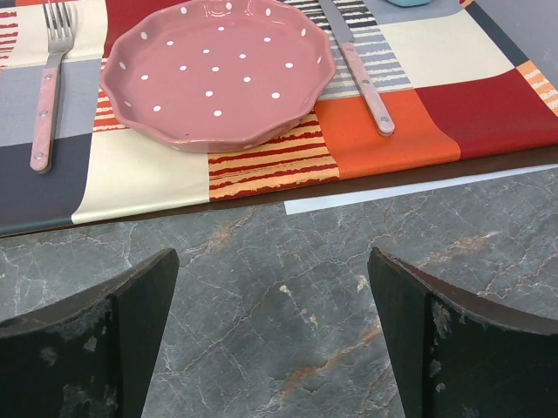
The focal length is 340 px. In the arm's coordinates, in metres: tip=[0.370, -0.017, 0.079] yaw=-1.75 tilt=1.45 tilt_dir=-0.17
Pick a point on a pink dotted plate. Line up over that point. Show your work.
Pink dotted plate: at (212, 76)
Spot straight below the gripper: (276, 305)
Offset right in the image ~ -0.055 m
Offset up in the image ~ 0.197 m
Image right, in the arm's axes = (cos(yaw), sin(yaw)) = (cos(-1.75), sin(-1.75)) = (-0.178, -0.984)
Image up, in the arm's axes = (-sin(yaw), cos(yaw)) = (0.984, -0.178)
Move = offset right * image right + offset up * image up = -0.055 * (-0.178, -0.984) + 0.197 * (0.984, -0.178) = (0.204, 0.019) m
New position = tip + move = (0.370, -0.017) + (0.204, 0.019) = (0.574, 0.002) m
Distance to move = sqrt(0.204**2 + 0.019**2) = 0.205 m
Lined up to begin with (within 0.02 m)? 0.205 >= 0.02, so no
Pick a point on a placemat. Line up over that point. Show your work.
Placemat: at (466, 96)
Spot straight below the gripper: (276, 305)
Offset right in the image ~ 0.163 m
Offset up in the image ~ 0.173 m
Image right, in the arm's axes = (cos(yaw), sin(yaw)) = (cos(-1.75), sin(-1.75)) = (-0.178, -0.984)
Image up, in the arm's axes = (-sin(yaw), cos(yaw)) = (0.984, -0.178)
Move = offset right * image right + offset up * image up = 0.163 * (-0.178, -0.984) + 0.173 * (0.984, -0.178) = (0.141, -0.191) m
New position = tip + move = (0.370, -0.017) + (0.141, -0.191) = (0.511, -0.208) m
Distance to move = sqrt(0.141**2 + (-0.191)**2) = 0.237 m
Lined up to begin with (within 0.02 m)? 0.237 >= 0.02, so no
